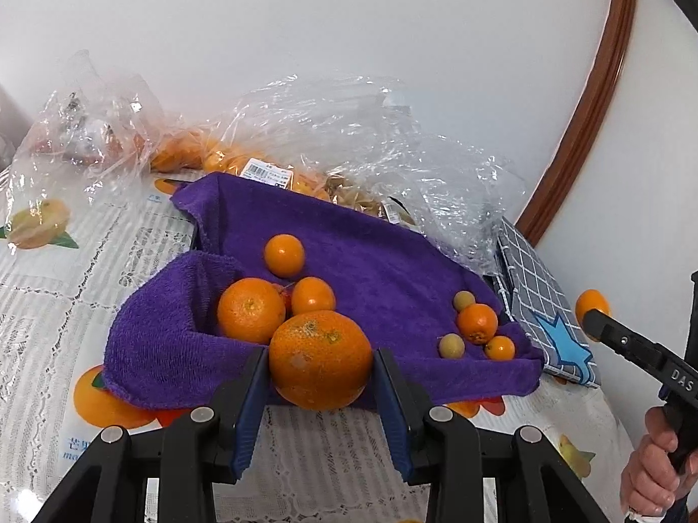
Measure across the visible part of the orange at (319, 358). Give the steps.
Actual size ~ 3.9 cm
Edges: (318, 311), (322, 410)
Size in the image = sqrt((322 - 318)**2 + (410 - 311)**2) = 99 px
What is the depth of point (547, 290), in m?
0.464
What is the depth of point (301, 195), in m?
0.320
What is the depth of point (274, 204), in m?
0.307
